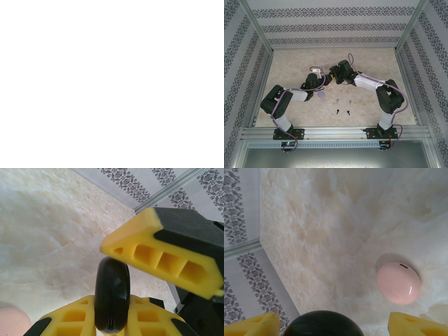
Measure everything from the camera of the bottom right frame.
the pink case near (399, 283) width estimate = 4.8 cm
